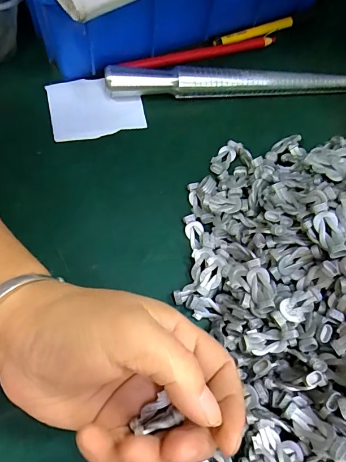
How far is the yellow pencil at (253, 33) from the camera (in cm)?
35.1
